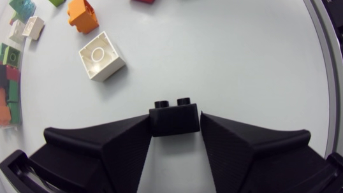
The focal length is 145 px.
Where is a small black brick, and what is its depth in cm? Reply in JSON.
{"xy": [174, 115], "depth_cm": 10.0}
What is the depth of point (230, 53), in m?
0.131
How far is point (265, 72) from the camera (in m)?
0.128
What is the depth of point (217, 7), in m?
0.140
